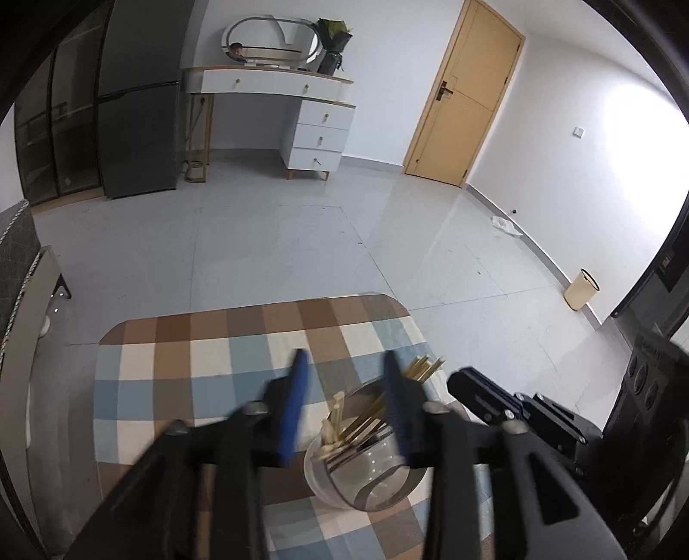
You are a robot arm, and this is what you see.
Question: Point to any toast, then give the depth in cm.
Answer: no toast in view

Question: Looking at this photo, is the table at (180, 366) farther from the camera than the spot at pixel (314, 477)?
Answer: yes

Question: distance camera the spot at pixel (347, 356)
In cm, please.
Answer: 41.7 cm

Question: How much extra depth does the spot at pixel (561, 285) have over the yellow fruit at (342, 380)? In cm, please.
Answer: not found

